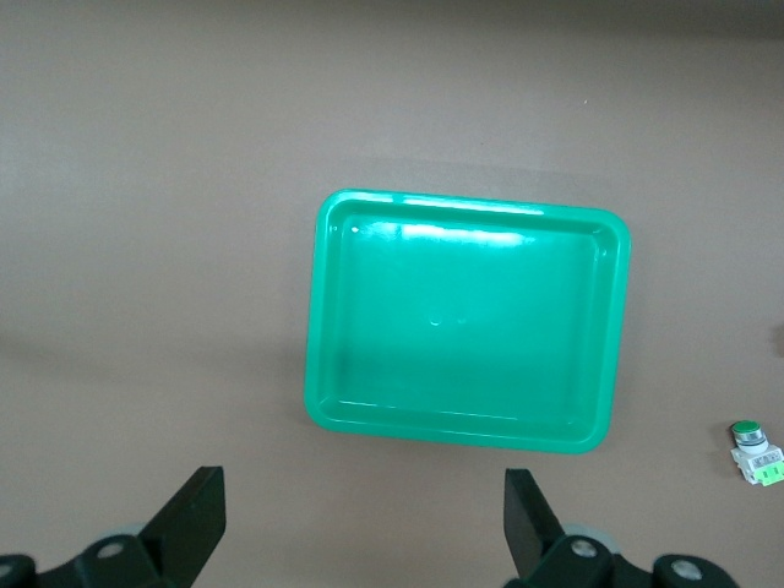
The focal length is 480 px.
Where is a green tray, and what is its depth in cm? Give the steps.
Pixel: (472, 205)
Edges: (310, 306), (620, 335)
Size in the image = √((620 − 310)² + (335 − 306)²) = 311 px
True size ≈ 33.0 cm
Depth = focal length × true size / size in the image = 480 × 33.0 / 311 = 50.9 cm
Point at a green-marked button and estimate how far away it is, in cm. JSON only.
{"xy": [756, 447], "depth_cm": 51.0}
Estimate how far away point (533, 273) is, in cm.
52.8
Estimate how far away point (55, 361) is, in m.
0.558
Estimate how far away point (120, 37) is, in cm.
52.7
